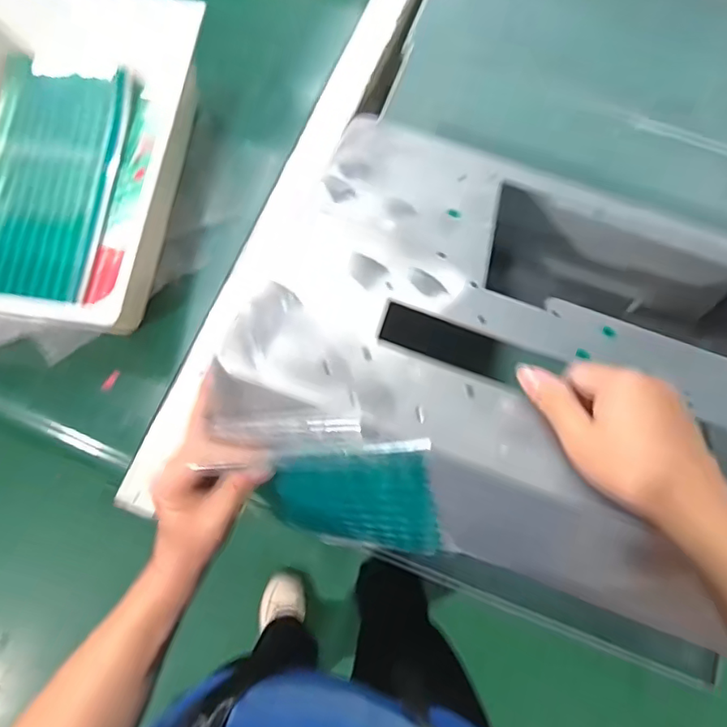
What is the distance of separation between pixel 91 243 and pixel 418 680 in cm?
57.8

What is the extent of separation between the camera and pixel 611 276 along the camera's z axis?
2.030 feet

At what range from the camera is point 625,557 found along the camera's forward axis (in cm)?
36.4

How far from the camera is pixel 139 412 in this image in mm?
562

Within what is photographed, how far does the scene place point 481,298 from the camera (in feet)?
1.321

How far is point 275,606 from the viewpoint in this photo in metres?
1.165

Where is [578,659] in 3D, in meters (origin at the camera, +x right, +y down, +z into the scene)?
(0.459, 0.633, 1.290)

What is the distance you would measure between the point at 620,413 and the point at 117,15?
0.653 meters

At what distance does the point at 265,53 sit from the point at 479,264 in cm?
48.2

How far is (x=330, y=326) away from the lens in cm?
35.6

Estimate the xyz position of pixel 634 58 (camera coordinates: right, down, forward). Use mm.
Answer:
(386, -442, 794)

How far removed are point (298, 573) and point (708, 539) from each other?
40.50 inches

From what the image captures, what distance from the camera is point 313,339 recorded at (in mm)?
347

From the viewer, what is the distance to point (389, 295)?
386 millimetres

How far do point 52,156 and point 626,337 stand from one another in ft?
2.031

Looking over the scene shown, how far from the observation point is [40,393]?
0.544 metres

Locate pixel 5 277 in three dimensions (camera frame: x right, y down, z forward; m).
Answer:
(-0.380, -0.093, 0.551)

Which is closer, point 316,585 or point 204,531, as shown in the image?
point 204,531

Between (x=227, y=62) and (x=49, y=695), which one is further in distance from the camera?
(x=227, y=62)

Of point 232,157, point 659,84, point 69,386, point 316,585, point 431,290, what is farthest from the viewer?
point 316,585

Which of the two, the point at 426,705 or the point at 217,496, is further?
the point at 426,705

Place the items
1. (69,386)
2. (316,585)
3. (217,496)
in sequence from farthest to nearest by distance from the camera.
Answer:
(316,585)
(69,386)
(217,496)

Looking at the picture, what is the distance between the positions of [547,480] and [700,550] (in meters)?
0.079
